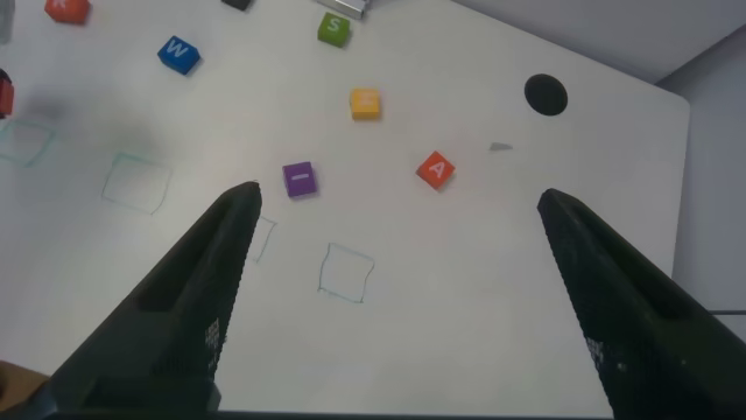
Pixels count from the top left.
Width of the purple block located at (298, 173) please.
28 mm
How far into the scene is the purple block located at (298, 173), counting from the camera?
389 mm
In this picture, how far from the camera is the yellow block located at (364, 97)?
420 mm
